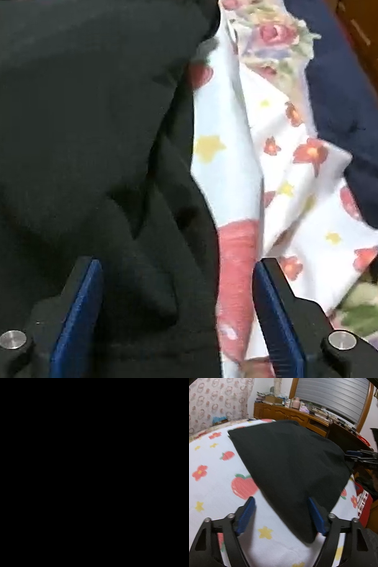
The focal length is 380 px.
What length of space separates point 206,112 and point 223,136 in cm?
2.0

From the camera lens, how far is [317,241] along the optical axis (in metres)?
0.453

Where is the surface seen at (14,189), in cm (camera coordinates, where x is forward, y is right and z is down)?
(15.1, -7.3, 0.1)

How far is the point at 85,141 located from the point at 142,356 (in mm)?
97

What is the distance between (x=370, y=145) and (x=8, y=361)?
2.224ft

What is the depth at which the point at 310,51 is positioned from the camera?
2.701 feet

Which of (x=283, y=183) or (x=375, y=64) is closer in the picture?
(x=283, y=183)

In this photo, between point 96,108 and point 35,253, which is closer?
point 35,253

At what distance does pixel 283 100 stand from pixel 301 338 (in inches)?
24.08

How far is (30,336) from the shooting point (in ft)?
0.245

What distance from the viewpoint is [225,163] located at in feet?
0.643

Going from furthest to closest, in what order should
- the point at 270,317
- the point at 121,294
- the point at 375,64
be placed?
the point at 375,64
the point at 121,294
the point at 270,317

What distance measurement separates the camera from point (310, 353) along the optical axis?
0.074m

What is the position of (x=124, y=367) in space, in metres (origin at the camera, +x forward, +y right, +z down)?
(0.114, -0.021, 0.058)

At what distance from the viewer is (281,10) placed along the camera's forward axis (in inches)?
37.76

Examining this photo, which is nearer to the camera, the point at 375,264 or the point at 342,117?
the point at 375,264

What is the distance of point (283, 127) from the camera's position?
589 mm

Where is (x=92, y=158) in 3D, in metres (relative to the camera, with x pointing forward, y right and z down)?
(0.160, -0.041, -0.013)

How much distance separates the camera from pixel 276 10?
95.8 centimetres

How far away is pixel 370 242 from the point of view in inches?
17.85

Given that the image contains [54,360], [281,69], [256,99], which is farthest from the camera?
[281,69]

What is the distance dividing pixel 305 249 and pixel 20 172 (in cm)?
36.3
